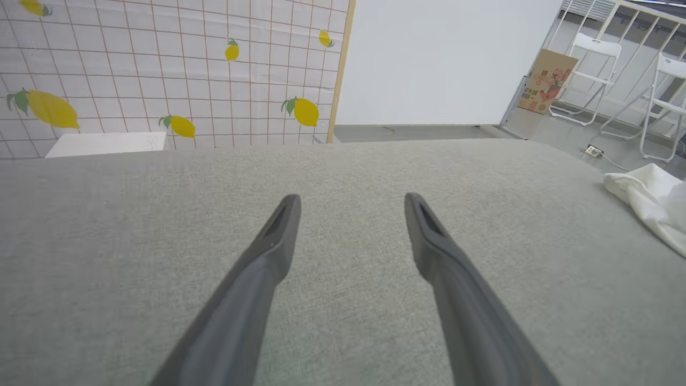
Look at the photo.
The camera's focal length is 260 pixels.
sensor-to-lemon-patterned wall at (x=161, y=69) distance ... 590 millimeters
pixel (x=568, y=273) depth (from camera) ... 200 millimeters
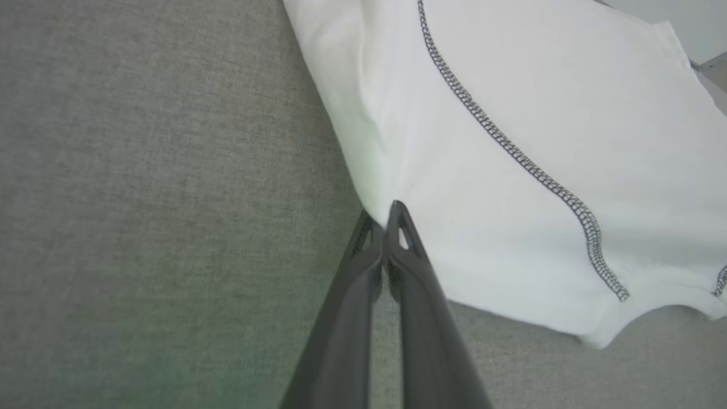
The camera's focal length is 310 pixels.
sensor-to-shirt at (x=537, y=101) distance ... 194 millimeters
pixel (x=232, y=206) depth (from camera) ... 115 millimeters
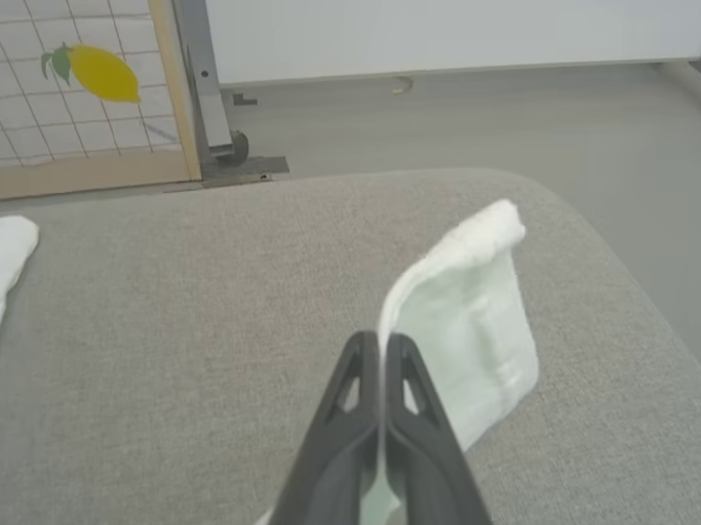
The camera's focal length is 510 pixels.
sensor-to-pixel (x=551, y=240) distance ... 369 millimeters
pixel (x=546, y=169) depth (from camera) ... 1012 millimeters
